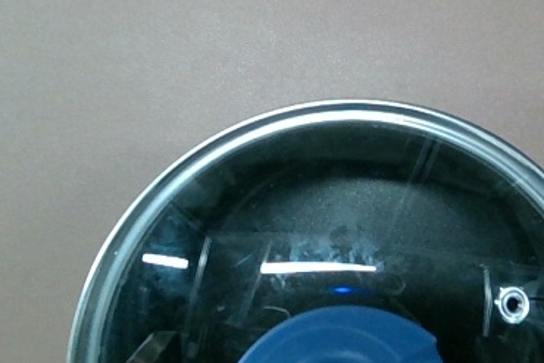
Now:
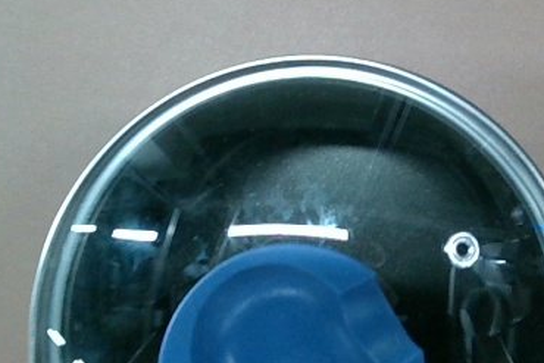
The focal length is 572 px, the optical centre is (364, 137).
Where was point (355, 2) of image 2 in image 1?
[389, 33]
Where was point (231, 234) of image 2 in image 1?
[265, 270]
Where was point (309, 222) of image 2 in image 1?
[342, 259]
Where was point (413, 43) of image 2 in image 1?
[448, 76]
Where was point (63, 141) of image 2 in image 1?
[92, 168]
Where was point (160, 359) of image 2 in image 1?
out of view
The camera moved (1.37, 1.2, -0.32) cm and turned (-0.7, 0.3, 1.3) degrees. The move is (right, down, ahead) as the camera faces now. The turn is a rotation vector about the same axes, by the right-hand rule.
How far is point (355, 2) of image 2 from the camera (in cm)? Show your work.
Match in image 1: (389, 33)
Lens distortion: small
With the camera's turn undone = (389, 33) rotated by (0.7, -0.3, -1.3) degrees = (384, 25)
Shift in x = 384 - 355 = 29 px
Pixels from centre = 384 - 364 = 20 px
Depth = (focal length * move right - pixels from centre * move ahead) / shift = (572 * 1.37 - 20 * (-0.32)) / 29 = (783.64 - (-6.4)) / 29 = 790.04 / 29 = 27.2 cm
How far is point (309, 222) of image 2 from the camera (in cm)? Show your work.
Match in image 1: (342, 259)
Lens distortion: small
With the camera's turn undone = (342, 259) rotated by (0.7, -0.3, -1.3) degrees = (342, 252)
Shift in x = 342 - 309 = 33 px
Pixels from centre = 342 - 364 = -22 px
Depth = (focal length * move right - pixels from centre * move ahead) / shift = (572 * 1.37 - (-22) * (-0.32)) / 33 = (783.64 - 7.04) / 33 = 776.6 / 33 = 23.5 cm
